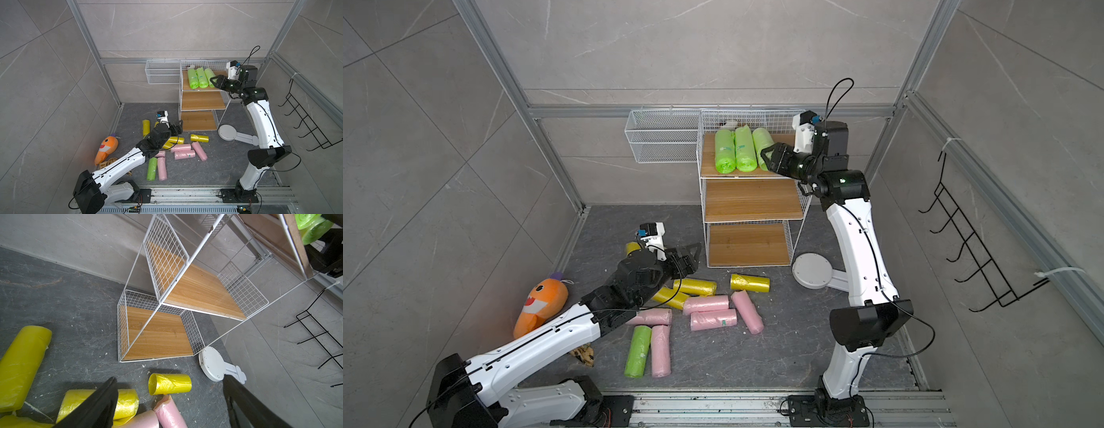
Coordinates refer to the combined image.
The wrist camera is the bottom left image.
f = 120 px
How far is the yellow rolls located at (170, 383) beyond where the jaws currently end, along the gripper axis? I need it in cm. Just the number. 15.4
